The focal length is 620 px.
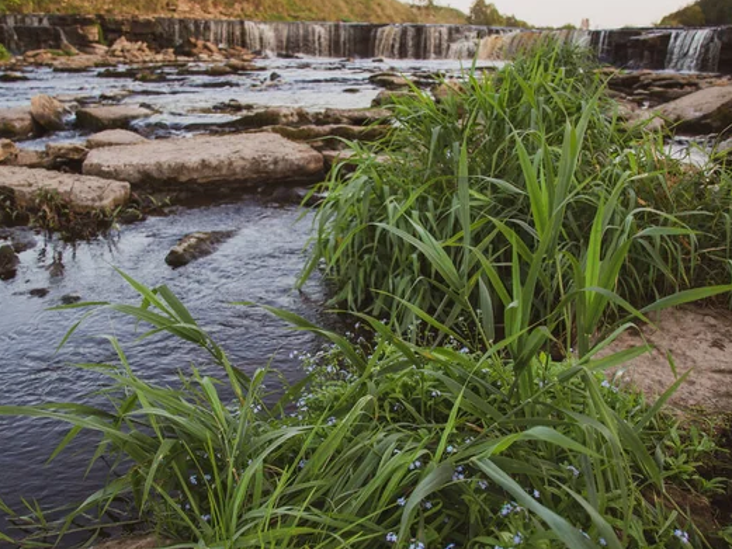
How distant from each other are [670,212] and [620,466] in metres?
2.02

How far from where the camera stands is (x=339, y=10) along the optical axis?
46.3m

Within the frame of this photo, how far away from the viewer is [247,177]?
565cm

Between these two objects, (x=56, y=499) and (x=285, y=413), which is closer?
(x=56, y=499)

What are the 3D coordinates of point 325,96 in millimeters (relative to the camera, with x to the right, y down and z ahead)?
(-864, -3768, 12988)

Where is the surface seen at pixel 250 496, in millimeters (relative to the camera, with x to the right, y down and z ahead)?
(-291, 560, 1544)

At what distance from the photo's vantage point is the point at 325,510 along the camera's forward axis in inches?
57.8

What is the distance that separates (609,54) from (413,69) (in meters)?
5.93

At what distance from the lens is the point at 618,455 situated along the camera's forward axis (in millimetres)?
1336

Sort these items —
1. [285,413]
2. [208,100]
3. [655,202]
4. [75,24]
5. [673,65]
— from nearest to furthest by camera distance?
[285,413]
[655,202]
[208,100]
[673,65]
[75,24]

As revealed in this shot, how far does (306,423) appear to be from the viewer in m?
1.82

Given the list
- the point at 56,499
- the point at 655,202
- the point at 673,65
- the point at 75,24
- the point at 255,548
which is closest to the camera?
the point at 255,548

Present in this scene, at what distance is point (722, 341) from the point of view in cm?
249

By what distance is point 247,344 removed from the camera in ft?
9.70

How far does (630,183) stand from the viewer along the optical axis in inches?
118

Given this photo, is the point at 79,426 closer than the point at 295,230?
Yes

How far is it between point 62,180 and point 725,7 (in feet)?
106

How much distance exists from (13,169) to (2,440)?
3.90 m

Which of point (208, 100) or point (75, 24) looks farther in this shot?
point (75, 24)

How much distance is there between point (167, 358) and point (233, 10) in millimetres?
41229

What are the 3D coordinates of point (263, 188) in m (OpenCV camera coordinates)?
(-0.94, -0.79, 5.63)

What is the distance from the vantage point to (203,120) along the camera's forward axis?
9.10m

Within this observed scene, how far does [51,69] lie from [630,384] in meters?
20.7
